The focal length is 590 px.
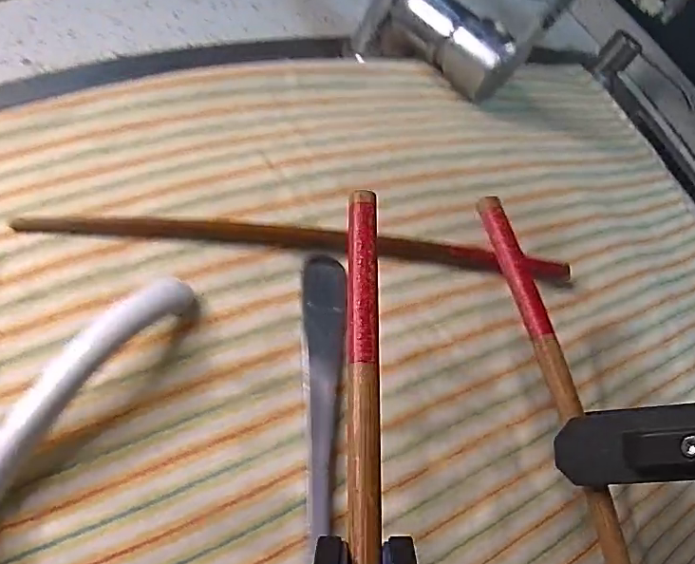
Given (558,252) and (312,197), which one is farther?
(558,252)

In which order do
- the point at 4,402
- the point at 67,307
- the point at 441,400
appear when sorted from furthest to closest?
the point at 441,400 → the point at 67,307 → the point at 4,402

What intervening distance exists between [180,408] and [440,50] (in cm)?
22.8

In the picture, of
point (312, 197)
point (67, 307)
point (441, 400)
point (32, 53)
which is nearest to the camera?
point (67, 307)

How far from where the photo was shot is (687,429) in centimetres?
12.2

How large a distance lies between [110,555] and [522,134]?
279 mm

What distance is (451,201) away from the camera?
249mm

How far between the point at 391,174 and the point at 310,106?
1.91 inches

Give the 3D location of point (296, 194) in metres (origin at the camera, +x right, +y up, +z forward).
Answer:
(-0.019, 0.034, 0.220)

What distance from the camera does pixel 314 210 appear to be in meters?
0.219

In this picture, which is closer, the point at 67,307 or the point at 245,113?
the point at 67,307

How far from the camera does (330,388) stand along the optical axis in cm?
18.1

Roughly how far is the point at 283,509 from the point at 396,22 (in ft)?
0.852

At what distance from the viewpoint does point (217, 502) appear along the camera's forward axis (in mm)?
151

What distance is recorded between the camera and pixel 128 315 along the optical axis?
0.503 feet

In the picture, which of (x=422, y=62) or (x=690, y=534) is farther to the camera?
(x=422, y=62)

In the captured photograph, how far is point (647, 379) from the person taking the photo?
0.779 feet

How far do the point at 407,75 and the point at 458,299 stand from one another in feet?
0.459

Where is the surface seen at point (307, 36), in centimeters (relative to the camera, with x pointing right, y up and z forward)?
(-2.6, 15.9, 35.2)

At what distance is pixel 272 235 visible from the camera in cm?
20.3

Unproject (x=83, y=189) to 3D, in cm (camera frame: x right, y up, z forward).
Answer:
(-9.3, 3.6, 19.1)

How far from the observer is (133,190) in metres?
0.199

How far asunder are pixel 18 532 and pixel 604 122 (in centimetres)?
39.0
